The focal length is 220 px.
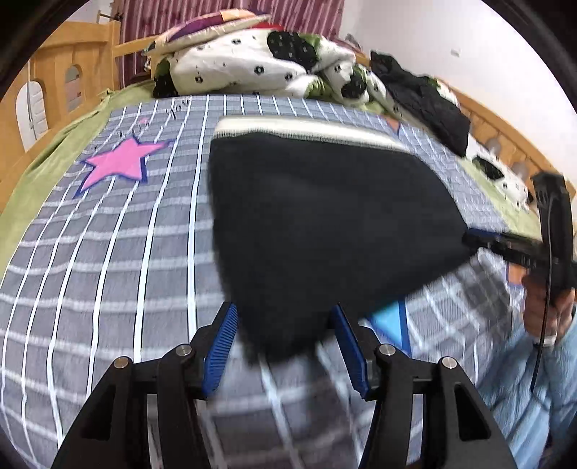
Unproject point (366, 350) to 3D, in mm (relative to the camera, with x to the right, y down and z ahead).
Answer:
(32, 39, 77)

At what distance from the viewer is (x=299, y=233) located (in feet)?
0.539

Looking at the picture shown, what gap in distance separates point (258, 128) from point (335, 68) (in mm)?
525

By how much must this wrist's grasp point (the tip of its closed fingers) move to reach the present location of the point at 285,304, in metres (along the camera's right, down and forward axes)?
(0.000, -0.001, 0.006)

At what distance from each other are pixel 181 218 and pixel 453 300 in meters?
0.293

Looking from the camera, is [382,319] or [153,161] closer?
[382,319]

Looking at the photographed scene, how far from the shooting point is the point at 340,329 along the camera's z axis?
10.2 cm

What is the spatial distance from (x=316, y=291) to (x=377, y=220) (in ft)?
0.326

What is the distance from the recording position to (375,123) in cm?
54.5

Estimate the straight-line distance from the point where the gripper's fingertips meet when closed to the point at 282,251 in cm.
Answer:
4.2

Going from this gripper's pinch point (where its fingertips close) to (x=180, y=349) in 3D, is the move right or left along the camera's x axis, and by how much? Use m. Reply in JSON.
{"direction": "left", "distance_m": 0.040}

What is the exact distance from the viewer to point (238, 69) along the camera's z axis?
0.423 metres

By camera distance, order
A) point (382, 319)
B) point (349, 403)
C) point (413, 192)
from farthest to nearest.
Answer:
point (413, 192)
point (382, 319)
point (349, 403)

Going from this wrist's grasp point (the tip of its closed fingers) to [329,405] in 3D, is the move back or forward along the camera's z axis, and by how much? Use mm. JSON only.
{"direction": "back", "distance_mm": 21}

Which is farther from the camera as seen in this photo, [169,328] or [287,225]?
[287,225]

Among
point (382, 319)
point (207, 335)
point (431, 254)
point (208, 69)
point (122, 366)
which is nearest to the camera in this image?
point (122, 366)

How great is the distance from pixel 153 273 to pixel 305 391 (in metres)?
0.141

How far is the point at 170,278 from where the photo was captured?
6.08 inches

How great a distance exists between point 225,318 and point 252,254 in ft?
0.204

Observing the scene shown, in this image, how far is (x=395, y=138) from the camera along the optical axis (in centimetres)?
53.3

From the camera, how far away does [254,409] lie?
105mm

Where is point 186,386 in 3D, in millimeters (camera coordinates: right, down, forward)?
(-33, 45, 59)

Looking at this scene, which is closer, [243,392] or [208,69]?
[243,392]

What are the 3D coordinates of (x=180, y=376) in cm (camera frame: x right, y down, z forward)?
(-3.5, 4.2, 6.0)

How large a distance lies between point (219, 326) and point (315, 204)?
132mm

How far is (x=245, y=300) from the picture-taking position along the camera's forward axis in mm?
141

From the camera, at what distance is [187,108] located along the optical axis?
39.2 centimetres
